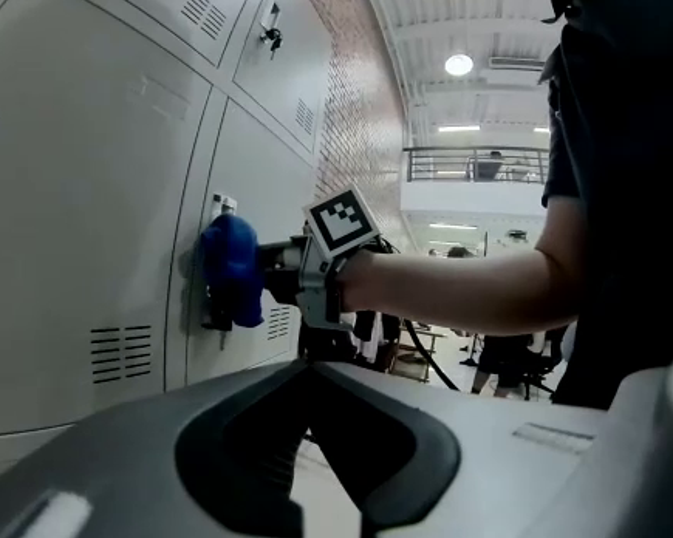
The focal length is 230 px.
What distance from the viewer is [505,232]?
4527 millimetres

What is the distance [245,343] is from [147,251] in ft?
0.727

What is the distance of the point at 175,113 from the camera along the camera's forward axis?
196 mm

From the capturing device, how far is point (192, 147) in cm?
22.7

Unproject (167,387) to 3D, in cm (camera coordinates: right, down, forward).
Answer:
(-20.2, 15.1, 22.9)

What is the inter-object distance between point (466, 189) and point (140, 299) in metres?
5.260

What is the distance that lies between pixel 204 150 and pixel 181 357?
267 mm

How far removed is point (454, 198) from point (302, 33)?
4785 mm

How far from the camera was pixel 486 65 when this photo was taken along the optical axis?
3100mm

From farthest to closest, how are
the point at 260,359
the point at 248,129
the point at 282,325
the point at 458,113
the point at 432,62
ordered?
the point at 458,113, the point at 432,62, the point at 282,325, the point at 260,359, the point at 248,129

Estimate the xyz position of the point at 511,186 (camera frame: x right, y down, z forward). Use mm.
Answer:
(3476, -1548, 3936)

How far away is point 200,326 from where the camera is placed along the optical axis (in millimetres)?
274

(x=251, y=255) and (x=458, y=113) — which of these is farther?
(x=458, y=113)

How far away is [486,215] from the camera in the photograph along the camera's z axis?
4.176 m

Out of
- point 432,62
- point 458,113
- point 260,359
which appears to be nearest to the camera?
point 260,359

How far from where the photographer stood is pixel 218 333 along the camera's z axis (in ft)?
1.000

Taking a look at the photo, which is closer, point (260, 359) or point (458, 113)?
point (260, 359)

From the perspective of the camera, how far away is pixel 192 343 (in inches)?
10.33

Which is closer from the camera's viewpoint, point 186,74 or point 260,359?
point 186,74

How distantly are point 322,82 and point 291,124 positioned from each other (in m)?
0.249

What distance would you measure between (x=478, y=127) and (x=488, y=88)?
0.901 meters

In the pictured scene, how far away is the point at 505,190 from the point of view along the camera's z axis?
3991 millimetres

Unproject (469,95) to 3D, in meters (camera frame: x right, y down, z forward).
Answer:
(2.798, -3.430, 3.731)
